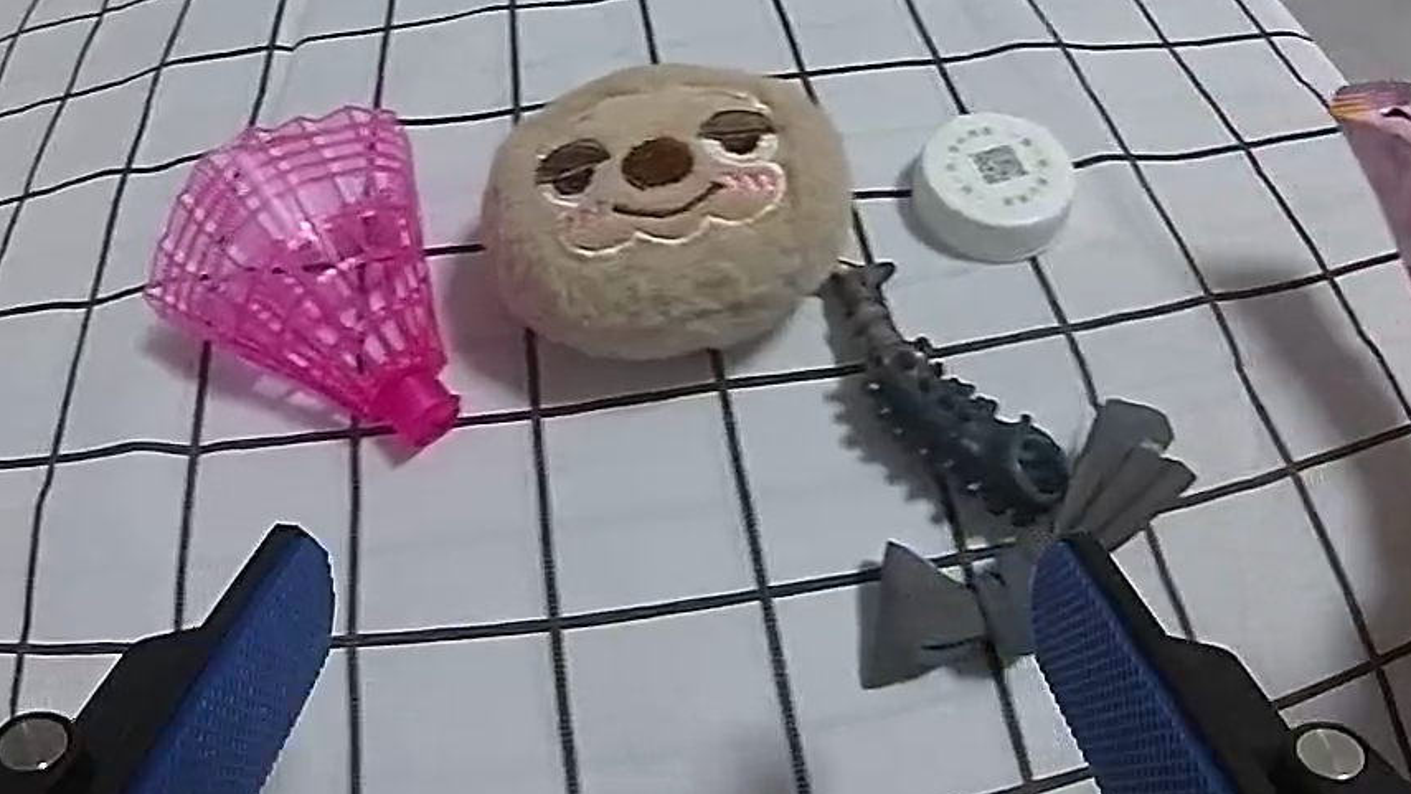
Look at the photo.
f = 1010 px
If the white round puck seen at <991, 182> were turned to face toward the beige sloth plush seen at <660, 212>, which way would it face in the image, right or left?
Left.

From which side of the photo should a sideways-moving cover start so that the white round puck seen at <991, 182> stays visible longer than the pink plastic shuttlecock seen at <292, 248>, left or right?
Left.

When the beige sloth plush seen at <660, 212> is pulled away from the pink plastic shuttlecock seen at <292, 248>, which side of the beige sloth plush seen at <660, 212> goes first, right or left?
Right.

